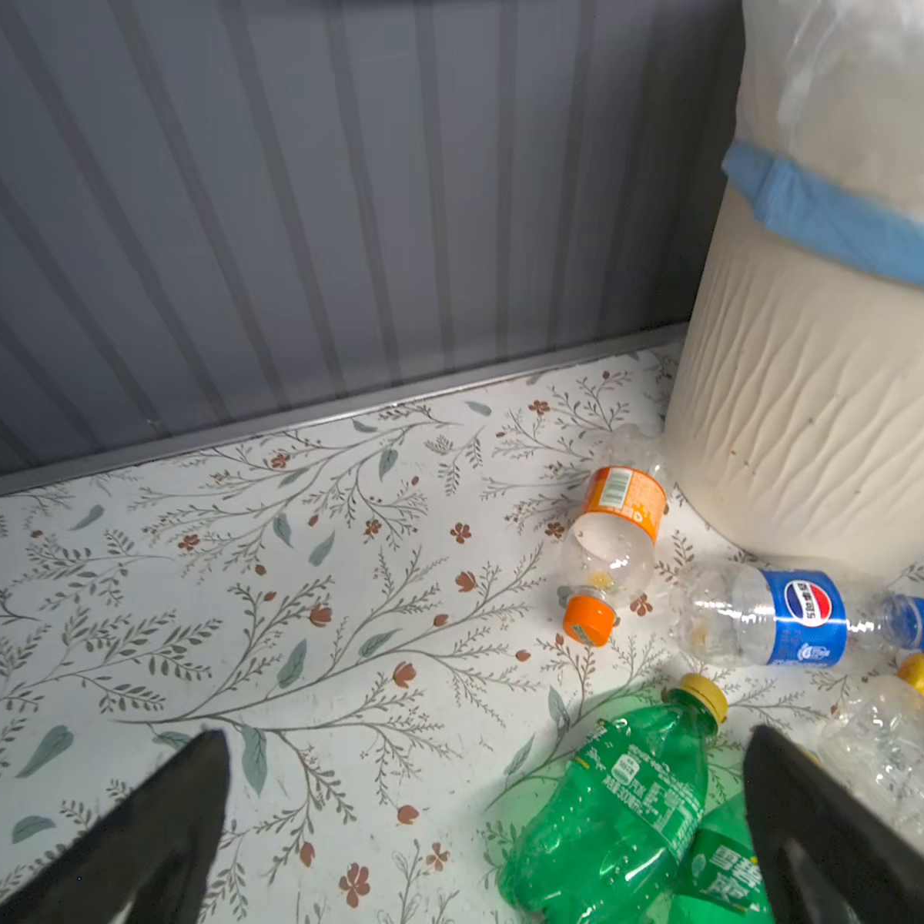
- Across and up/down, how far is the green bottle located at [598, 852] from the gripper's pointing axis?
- Right: 5.8 centimeters, down: 18.4 centimeters.
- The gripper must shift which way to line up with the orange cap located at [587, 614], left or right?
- Right.
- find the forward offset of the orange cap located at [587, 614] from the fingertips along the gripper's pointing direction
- 18.7 centimeters.
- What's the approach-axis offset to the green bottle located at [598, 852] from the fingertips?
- 8.4 centimeters.
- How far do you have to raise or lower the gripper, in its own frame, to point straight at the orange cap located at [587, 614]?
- Down: 13.6 centimeters.
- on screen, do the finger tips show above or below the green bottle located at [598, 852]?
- Above.
